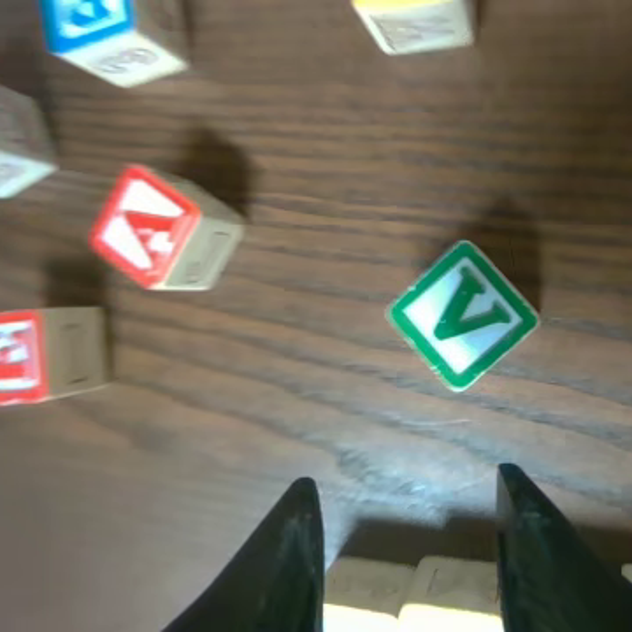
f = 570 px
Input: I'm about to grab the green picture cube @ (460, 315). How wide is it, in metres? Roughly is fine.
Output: The green picture cube @ (460, 315): about 0.03 metres.
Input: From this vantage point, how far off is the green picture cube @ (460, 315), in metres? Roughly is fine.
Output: Roughly 0.15 metres.
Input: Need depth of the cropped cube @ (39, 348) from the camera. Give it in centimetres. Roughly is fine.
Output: Roughly 18 centimetres.
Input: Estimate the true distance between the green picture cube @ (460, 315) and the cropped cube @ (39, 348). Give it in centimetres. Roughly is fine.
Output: About 14 centimetres apart.
